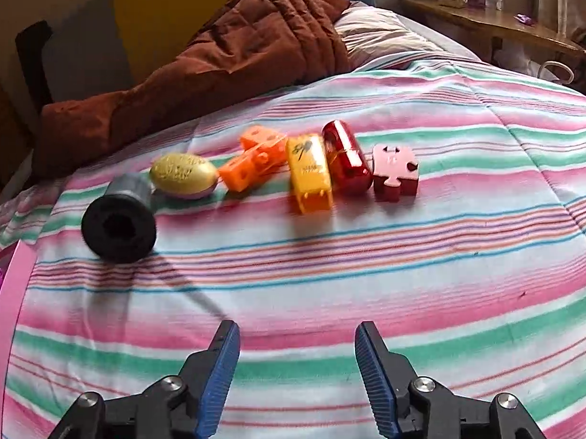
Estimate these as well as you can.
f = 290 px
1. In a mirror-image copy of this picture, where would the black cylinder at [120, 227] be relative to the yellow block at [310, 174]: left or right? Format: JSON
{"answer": "right"}
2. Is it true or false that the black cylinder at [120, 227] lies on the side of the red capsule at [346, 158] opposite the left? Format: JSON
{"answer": "false"}
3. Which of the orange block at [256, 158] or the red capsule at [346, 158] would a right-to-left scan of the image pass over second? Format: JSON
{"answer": "the orange block"}
